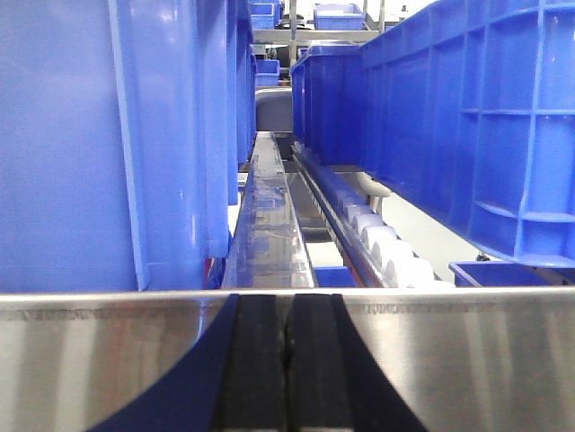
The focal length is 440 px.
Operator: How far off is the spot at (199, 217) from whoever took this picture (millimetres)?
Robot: 231
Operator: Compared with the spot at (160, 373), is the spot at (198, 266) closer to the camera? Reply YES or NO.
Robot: NO
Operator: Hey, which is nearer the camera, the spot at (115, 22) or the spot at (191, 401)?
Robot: spot at (191, 401)
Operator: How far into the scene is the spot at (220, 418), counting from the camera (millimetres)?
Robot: 67
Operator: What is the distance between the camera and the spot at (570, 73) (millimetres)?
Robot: 214
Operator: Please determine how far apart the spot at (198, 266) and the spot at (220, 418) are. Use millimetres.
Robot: 166
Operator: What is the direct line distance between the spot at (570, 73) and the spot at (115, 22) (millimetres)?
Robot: 209
